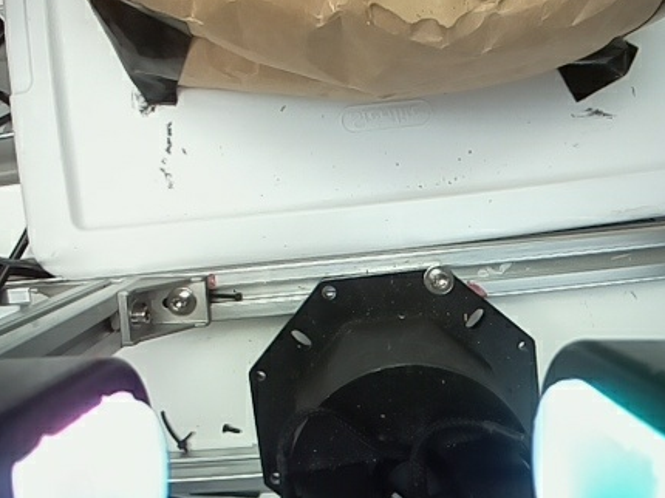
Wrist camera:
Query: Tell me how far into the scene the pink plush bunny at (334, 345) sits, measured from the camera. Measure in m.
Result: I don't see a pink plush bunny.
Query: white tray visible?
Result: Yes
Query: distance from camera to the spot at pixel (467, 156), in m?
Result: Around 0.282 metres.
